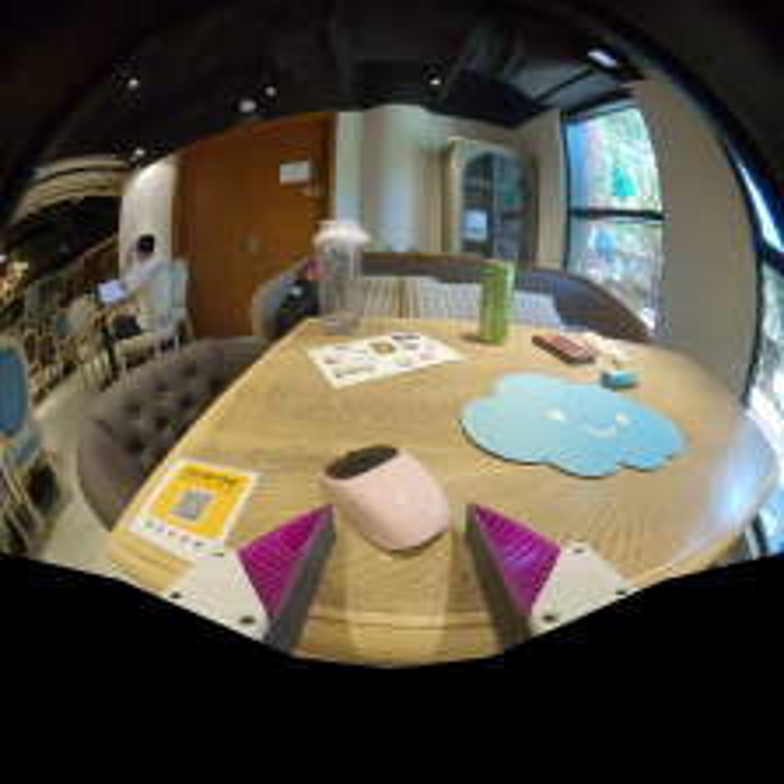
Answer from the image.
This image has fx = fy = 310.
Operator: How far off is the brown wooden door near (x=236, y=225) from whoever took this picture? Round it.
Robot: 2.51 m
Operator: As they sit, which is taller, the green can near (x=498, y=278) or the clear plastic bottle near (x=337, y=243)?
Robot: the clear plastic bottle
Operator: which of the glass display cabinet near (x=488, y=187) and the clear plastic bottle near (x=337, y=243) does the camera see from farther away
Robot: the glass display cabinet
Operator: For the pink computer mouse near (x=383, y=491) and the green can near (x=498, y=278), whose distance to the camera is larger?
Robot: the green can
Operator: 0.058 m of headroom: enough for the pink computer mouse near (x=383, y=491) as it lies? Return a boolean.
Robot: true
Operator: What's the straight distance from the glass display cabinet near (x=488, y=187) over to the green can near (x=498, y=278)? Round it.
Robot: 2.47 m
